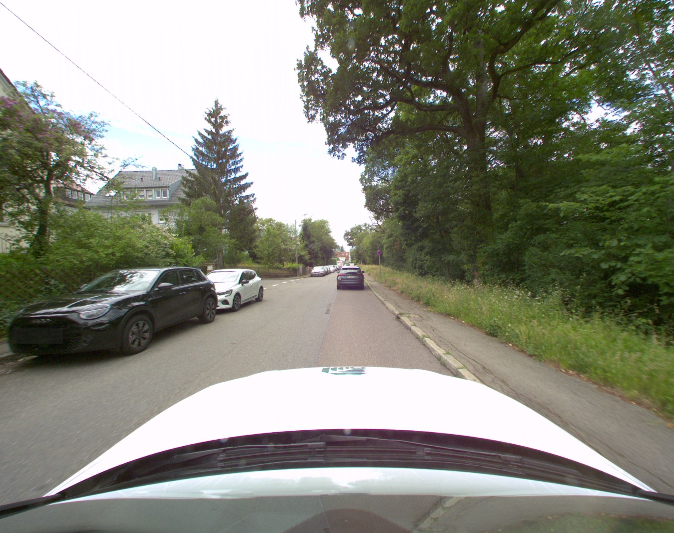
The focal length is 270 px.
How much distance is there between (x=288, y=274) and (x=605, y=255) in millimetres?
29746

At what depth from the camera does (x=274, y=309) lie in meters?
9.69

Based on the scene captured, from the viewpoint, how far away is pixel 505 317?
17.6ft

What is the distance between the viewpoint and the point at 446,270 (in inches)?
875

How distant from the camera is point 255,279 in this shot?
1149 centimetres

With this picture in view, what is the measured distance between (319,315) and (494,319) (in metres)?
4.66

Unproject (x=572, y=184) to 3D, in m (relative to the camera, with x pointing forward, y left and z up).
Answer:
(8.99, -7.90, 2.72)

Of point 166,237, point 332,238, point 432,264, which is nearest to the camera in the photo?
point 166,237

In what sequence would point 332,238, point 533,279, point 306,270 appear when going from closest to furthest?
point 533,279
point 306,270
point 332,238

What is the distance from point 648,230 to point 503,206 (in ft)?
26.6

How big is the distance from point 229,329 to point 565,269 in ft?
30.2

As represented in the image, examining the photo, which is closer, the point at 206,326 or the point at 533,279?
the point at 206,326

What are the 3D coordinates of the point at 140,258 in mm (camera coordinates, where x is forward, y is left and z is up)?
(9361, 6699, 291)

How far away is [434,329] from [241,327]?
4.66 meters

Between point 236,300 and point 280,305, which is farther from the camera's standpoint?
point 280,305

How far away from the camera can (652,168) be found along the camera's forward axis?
6.20 metres

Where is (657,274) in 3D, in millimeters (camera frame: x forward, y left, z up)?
(5041, -6036, -141)

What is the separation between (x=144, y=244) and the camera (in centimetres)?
899

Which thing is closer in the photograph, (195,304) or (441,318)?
(195,304)

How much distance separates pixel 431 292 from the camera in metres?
9.52

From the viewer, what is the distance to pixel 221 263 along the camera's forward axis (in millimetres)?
28086

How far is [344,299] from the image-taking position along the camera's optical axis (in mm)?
11973

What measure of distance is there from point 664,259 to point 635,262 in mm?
1470
